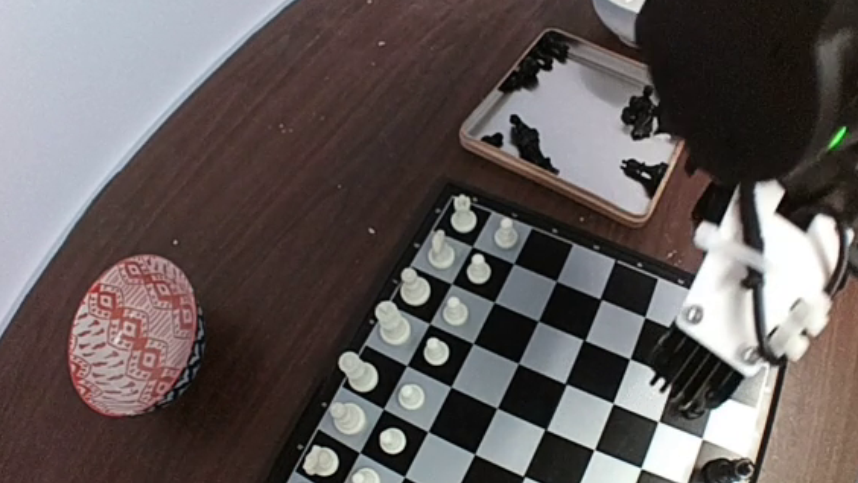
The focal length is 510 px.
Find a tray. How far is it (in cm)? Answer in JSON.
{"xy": [578, 99], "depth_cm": 44.6}
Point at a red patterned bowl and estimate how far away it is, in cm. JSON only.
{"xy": [139, 323], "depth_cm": 33.2}
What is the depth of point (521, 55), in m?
0.476
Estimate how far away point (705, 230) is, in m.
0.171
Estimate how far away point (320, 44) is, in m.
0.497
